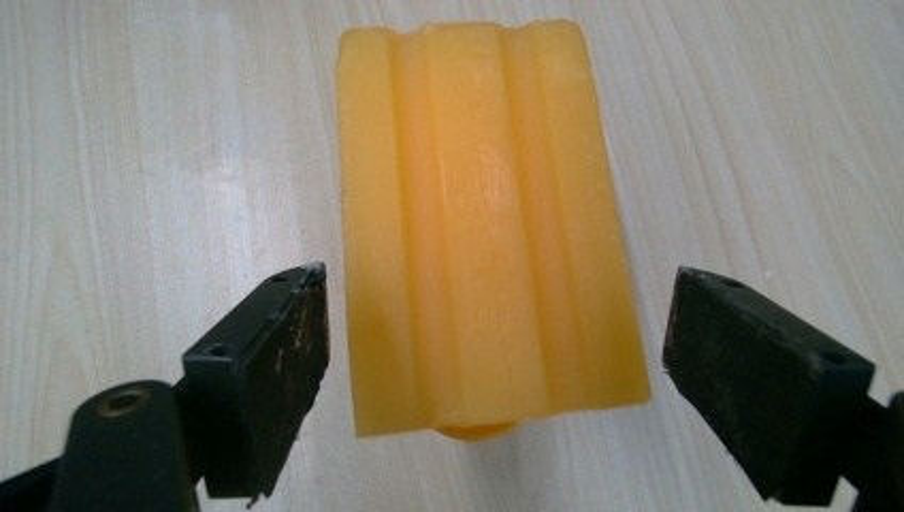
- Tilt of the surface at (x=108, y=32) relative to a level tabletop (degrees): 0 degrees
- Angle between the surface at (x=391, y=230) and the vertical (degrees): 89 degrees
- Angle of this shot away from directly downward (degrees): 12 degrees
